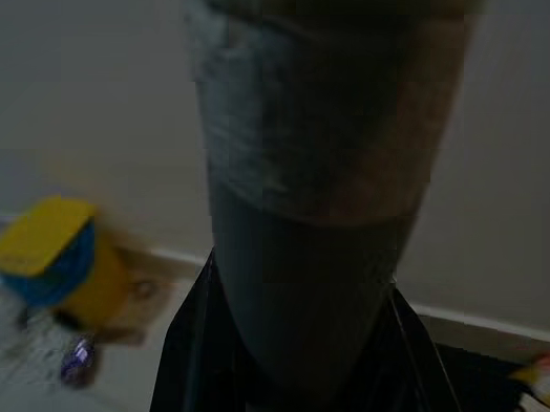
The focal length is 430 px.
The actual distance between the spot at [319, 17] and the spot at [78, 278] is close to 101.3 centimetres.
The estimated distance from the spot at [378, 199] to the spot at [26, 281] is 101.3 centimetres.
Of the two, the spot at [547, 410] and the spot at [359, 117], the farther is the spot at [547, 410].
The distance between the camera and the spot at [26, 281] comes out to 89.8 centimetres.
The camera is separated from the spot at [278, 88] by 5.0 centimetres.
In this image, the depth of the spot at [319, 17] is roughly 4.5 centimetres.
